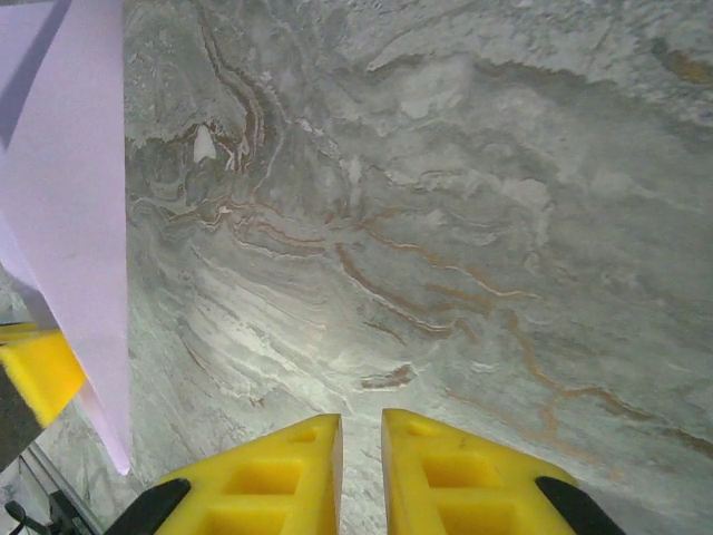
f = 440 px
left/right shift for the paper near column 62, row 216: Left 0.111 m
Image up/down needed from the gripper's centerline for the paper: Up
approach-axis distance from fingertips to the paper: 0.085 m
